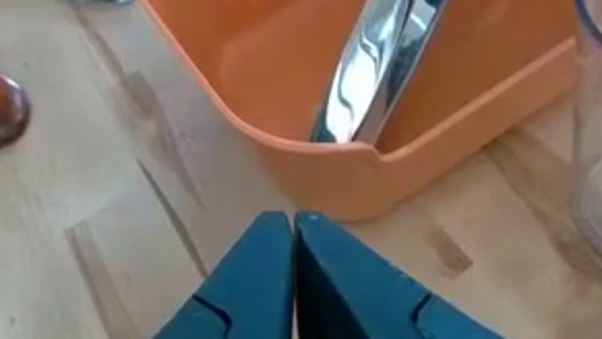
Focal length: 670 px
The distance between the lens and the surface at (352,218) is 10 in.
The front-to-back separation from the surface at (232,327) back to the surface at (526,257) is 7 in.
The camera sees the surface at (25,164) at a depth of 12 in.
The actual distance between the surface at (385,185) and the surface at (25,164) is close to 7 in.
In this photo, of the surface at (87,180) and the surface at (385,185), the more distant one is the surface at (87,180).
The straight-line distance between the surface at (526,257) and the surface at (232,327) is 8 in.
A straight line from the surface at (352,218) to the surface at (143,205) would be 4 in long.
